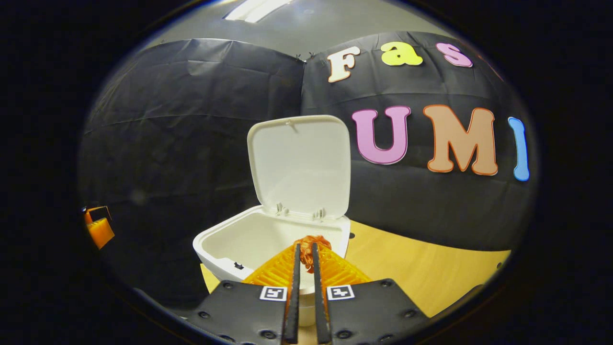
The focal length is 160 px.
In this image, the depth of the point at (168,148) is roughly 68.7 cm.
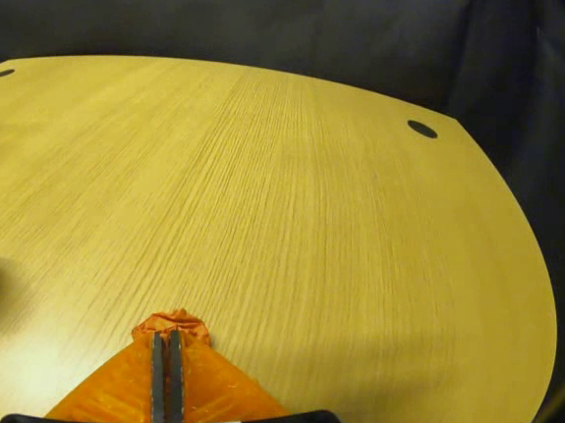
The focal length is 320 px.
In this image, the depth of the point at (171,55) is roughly 62.7 cm.
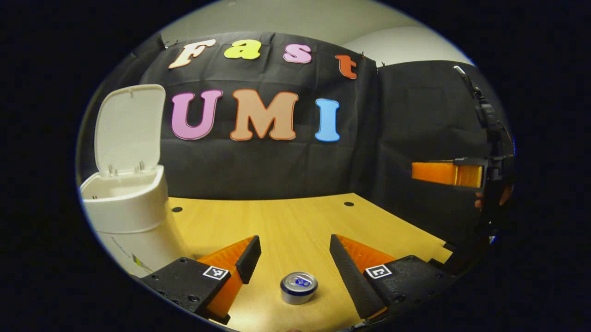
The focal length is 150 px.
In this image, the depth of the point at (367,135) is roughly 84.6 cm.
